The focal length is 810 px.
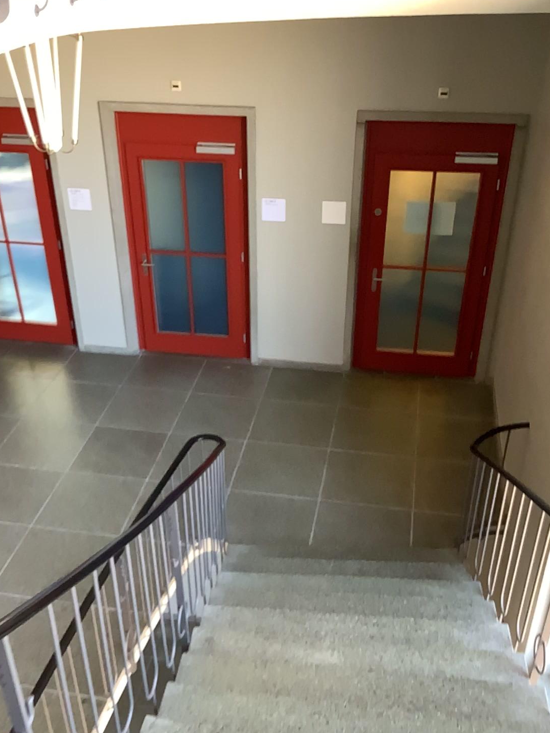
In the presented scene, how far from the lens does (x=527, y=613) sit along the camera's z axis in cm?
400

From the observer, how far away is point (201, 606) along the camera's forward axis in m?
4.17

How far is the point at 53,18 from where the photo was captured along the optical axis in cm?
327

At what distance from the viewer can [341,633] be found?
160 inches

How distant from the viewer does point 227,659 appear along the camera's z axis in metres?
3.69

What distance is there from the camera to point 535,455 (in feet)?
16.0

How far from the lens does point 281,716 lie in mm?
3189

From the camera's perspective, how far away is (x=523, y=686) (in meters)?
3.56

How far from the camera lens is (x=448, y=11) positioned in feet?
13.4
